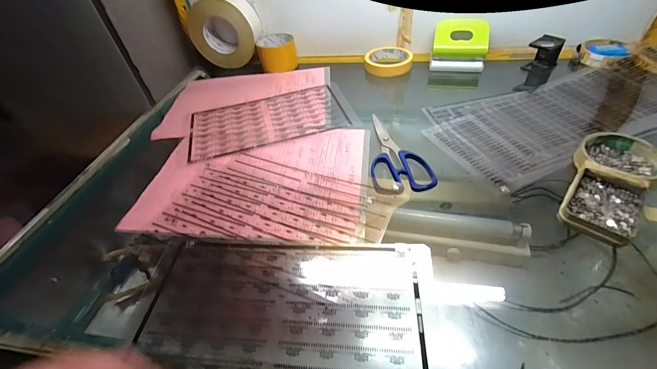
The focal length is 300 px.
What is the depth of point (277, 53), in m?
0.622
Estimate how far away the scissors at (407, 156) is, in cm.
41.8
